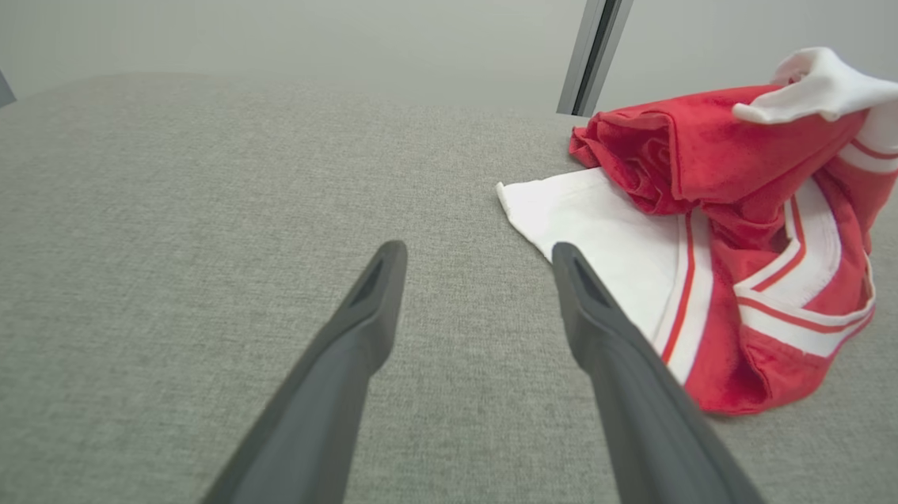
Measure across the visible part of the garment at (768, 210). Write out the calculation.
Real size ≈ 14.5 cm
Opposite edges: (656, 102), (873, 311)
Apparent size = √((873 - 656)² + (311 - 102)²) = 301 px
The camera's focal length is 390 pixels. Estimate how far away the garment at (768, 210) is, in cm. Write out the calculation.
Distance from the camera = focal length · real size / apparent size = 390 · 14.5 / 301 = 18.8 cm
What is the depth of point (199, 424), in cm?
12.6
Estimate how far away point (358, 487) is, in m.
0.121
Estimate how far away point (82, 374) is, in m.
0.131
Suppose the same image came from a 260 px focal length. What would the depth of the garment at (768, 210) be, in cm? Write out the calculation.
Distance from the camera = focal length · real size / apparent size = 260 · 14.5 / 301 = 12.5 cm
